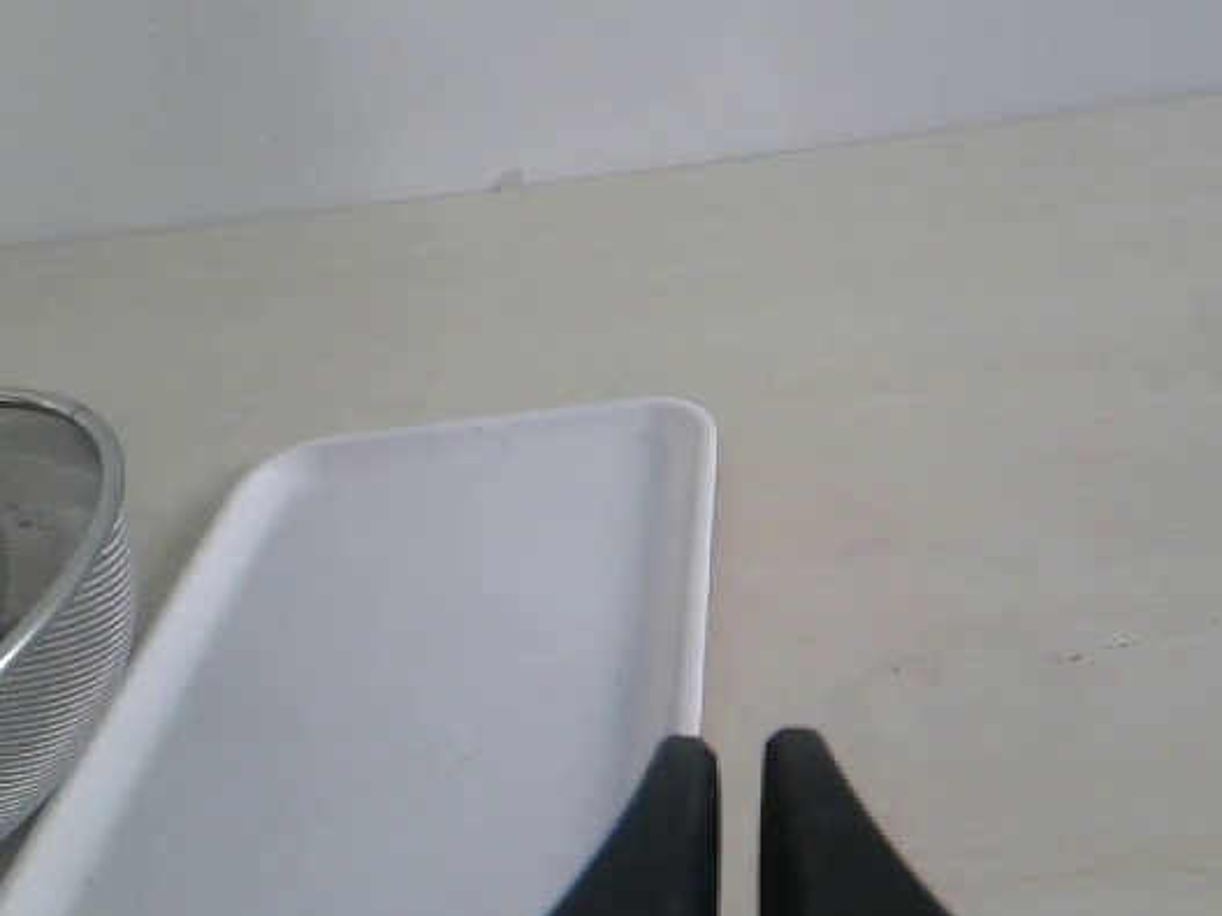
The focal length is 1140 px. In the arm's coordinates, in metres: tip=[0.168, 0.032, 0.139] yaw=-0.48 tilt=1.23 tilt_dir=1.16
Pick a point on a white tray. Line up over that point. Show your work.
White tray: at (409, 682)
Where the gripper would land: below the image
Offset right in the image ~ -0.136 m
Offset up in the image ~ 0.182 m
Image right, in the arm's axes = (cos(yaw), sin(yaw)) = (cos(-0.48), sin(-0.48)) = (0.887, -0.462)
Image up, in the arm's axes = (-sin(yaw), cos(yaw)) = (0.462, 0.887)
Move = offset right * image right + offset up * image up = -0.136 * (0.887, -0.462) + 0.182 * (0.462, 0.887) = (-0.037, 0.224) m
Goal = tip + move = (0.168, 0.032) + (-0.037, 0.224) = (0.131, 0.256) m
Distance to move = sqrt((-0.037)**2 + 0.224**2) = 0.227 m
Lined up already (within 0.02 m)? 0.227 >= 0.02, so no
